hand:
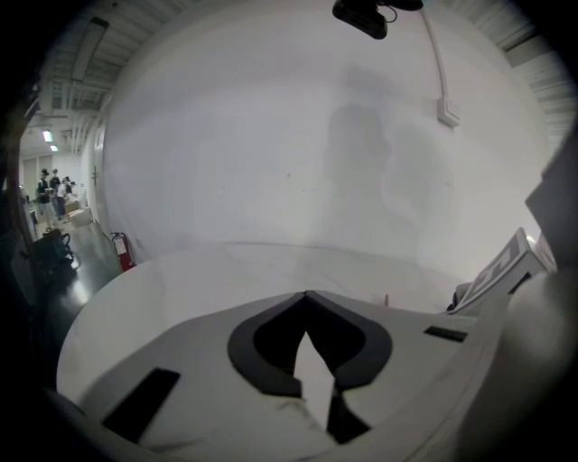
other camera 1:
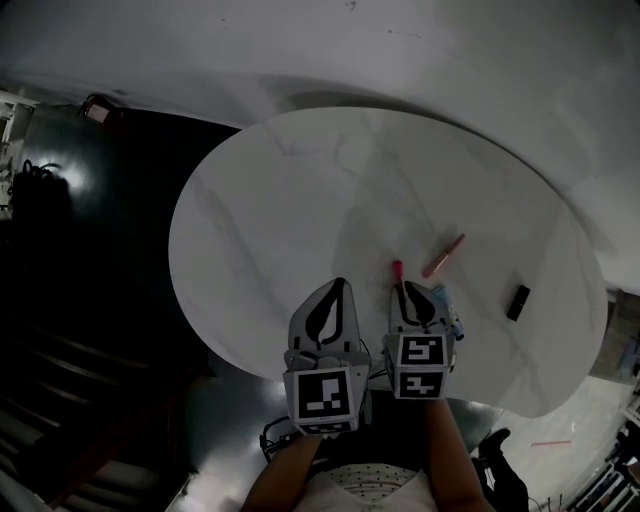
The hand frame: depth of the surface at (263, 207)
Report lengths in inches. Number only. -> 17
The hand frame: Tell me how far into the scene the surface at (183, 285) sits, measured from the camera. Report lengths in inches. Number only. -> 8
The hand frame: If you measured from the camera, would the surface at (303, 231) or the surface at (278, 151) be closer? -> surface at (278, 151)
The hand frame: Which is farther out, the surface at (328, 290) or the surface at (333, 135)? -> surface at (333, 135)
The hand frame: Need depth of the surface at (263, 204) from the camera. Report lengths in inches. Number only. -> 17
